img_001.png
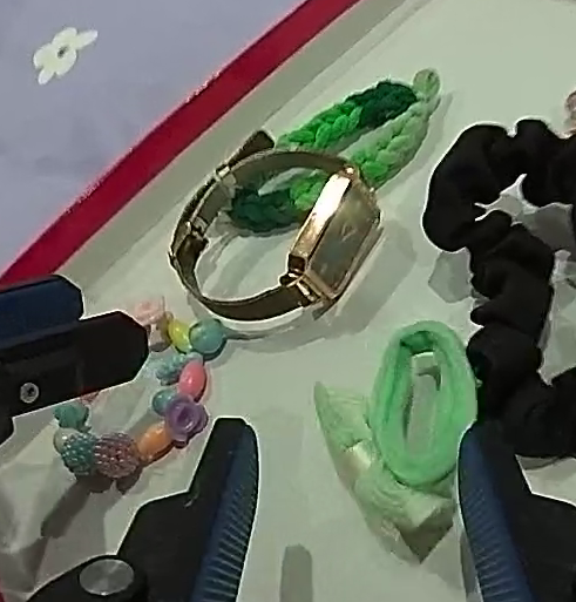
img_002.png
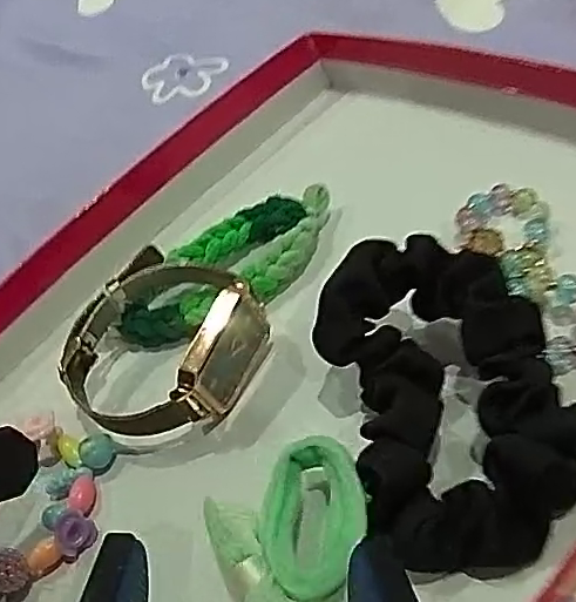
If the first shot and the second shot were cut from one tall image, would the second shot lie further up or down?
Up
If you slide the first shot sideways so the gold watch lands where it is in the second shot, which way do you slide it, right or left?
Left
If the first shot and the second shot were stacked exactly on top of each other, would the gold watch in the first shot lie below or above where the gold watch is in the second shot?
Above
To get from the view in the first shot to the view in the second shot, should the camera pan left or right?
Right
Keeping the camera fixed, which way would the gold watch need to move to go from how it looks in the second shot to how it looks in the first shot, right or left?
Right
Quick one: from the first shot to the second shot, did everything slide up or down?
Down
